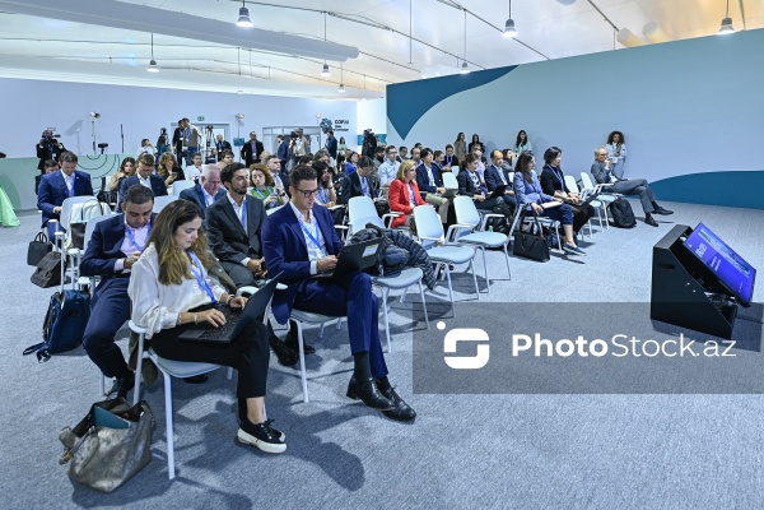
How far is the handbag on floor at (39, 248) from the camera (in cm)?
538.9
